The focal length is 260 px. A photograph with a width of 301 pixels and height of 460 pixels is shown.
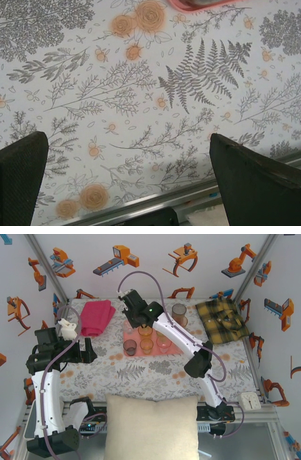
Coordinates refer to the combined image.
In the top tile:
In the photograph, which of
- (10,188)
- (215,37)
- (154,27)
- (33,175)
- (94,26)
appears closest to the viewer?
(10,188)

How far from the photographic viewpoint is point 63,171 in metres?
0.355

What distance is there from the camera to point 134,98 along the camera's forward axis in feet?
1.220

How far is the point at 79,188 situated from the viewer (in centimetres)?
36.4

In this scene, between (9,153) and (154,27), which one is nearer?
(9,153)

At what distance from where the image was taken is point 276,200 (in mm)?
92

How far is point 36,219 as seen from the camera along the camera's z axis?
35.2 cm

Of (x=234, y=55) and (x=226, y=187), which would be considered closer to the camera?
(x=226, y=187)

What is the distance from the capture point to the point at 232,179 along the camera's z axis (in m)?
0.125

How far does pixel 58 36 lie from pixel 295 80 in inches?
14.67

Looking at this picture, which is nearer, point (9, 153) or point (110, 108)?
point (9, 153)

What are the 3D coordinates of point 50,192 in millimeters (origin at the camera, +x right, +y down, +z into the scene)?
(-137, 110, 353)

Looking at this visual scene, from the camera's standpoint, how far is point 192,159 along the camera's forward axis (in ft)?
1.337

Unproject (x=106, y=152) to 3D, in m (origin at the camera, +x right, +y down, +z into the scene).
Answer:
(-0.062, 0.055, 0.369)

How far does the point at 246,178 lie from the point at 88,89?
0.904 ft

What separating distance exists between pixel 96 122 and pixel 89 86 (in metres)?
0.051

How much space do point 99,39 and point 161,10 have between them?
0.098 m

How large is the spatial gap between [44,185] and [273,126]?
362mm

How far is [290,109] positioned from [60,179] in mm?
374

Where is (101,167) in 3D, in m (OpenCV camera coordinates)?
(-0.069, 0.076, 0.370)

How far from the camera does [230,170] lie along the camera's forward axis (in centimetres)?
12.8

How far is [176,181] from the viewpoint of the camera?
40.5cm

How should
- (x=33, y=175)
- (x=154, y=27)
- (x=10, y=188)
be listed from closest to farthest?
(x=10, y=188) < (x=33, y=175) < (x=154, y=27)
